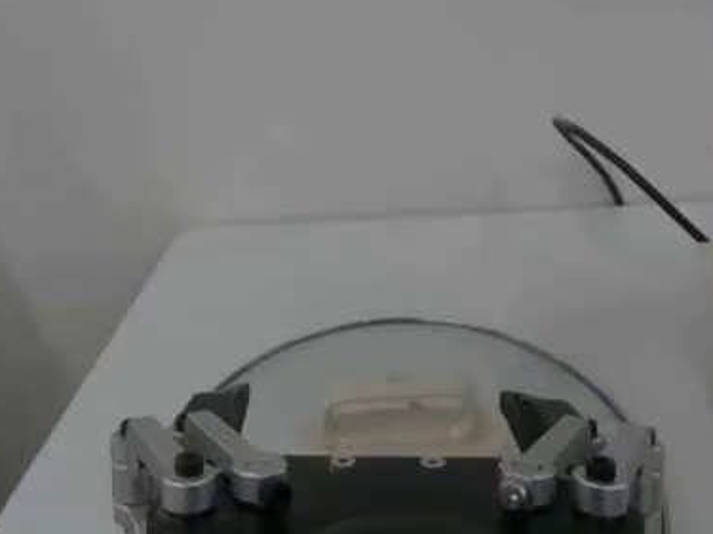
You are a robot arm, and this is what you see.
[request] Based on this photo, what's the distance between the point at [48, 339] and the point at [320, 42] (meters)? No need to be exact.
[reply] roughly 0.47m
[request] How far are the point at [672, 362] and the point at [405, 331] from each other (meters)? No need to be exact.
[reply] roughly 0.18m
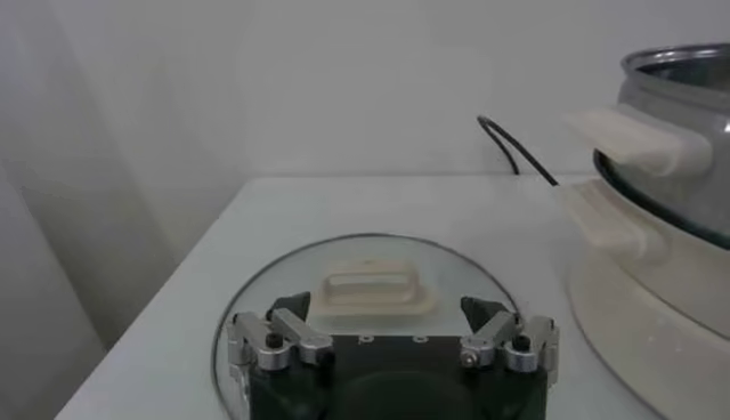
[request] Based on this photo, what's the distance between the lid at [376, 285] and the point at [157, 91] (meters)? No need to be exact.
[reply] roughly 0.49m
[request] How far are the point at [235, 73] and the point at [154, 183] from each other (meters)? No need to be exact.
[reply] roughly 0.25m
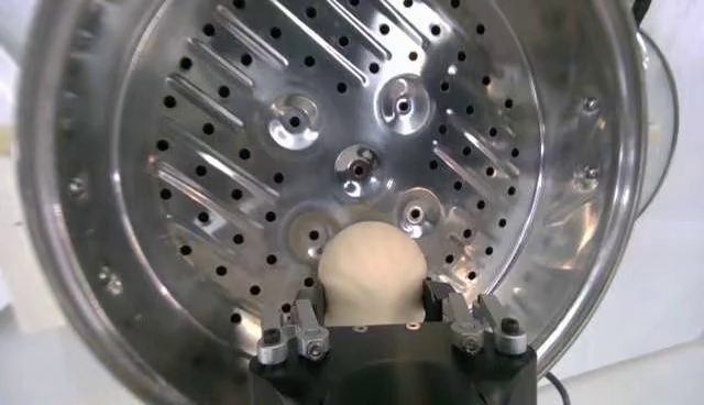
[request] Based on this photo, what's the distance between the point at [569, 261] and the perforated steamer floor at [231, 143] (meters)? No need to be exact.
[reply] roughly 0.22m
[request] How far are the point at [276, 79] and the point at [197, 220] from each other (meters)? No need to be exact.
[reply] roughly 0.10m
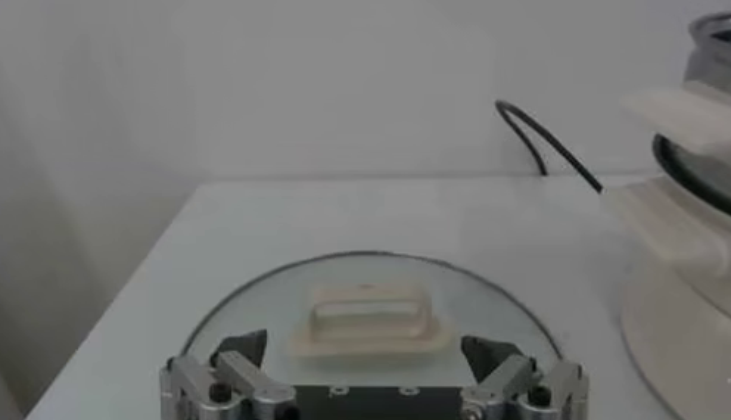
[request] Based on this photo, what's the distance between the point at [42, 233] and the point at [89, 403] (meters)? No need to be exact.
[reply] roughly 0.45m
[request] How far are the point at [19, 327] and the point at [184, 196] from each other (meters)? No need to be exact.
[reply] roughly 0.39m
